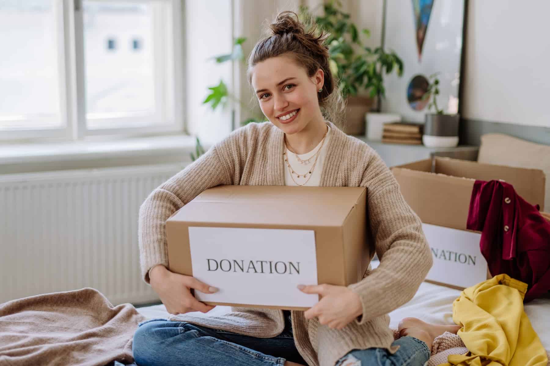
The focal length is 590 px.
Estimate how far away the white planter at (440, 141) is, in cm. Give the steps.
Edges: (422, 141), (458, 142)
True span ≈ 14.6 cm
Apparent span = √((458 - 422)² + (142 - 141)²) = 36 px
Distance = focal length × true span / apparent span = 590 × 14.6 / 36 = 239.3 cm
